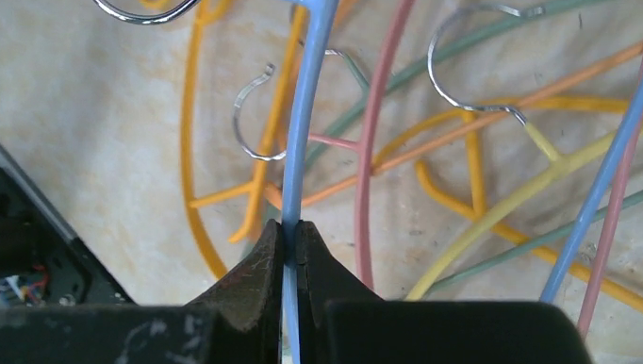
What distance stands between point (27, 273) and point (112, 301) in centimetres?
11.8

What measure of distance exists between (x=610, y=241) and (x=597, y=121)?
59 mm

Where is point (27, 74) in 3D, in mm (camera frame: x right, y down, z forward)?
(-313, -115, 416)

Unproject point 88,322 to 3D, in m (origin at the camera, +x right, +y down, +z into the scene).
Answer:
(-0.019, 0.011, 0.032)

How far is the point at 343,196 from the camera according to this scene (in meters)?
0.27

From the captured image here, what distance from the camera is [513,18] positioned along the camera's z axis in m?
0.21

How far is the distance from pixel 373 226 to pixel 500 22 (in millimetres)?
136

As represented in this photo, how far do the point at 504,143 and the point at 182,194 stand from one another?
243 millimetres

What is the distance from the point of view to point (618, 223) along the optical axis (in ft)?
0.67

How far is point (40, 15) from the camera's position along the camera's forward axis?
395 mm

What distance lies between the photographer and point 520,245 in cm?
21.3

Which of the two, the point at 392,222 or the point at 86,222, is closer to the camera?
the point at 392,222

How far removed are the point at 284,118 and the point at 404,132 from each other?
0.08 m

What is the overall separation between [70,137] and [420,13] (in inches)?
13.83

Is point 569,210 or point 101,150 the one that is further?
point 101,150

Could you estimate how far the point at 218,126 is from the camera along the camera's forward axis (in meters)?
0.31

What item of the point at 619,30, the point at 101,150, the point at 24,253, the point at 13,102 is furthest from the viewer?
the point at 13,102

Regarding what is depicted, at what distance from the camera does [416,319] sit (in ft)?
0.11

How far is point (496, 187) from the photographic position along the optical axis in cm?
22.7

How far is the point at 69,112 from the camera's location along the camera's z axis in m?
0.39

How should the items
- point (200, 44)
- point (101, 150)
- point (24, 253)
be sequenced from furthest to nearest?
point (24, 253), point (101, 150), point (200, 44)

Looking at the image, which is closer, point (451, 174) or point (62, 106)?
point (451, 174)

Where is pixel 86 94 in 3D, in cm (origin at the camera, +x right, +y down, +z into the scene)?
(-22.4, -8.3, 37.5)
